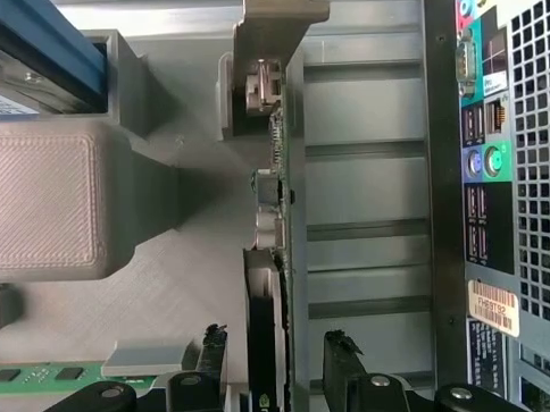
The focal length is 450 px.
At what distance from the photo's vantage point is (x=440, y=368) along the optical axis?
21.8 centimetres

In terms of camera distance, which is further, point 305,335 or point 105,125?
point 305,335

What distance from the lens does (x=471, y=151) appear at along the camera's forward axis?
0.205 metres

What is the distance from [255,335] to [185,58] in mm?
139

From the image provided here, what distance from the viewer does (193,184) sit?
0.217m

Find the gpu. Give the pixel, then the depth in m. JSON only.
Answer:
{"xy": [266, 305], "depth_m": 0.144}

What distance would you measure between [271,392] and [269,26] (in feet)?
0.361

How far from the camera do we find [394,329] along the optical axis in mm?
229

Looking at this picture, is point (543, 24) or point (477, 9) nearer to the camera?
point (543, 24)

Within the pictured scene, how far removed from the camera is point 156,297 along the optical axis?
21.6cm

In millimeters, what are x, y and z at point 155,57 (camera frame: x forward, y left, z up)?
(215, 58, 72)

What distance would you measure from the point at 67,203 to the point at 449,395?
8.9cm

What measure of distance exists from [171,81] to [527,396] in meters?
0.226

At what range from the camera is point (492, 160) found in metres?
0.190

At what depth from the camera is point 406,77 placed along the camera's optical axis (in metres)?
0.226

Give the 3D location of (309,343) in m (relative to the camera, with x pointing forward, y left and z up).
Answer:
(0.227, -0.017, -0.070)

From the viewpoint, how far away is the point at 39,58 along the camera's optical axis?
0.406 ft
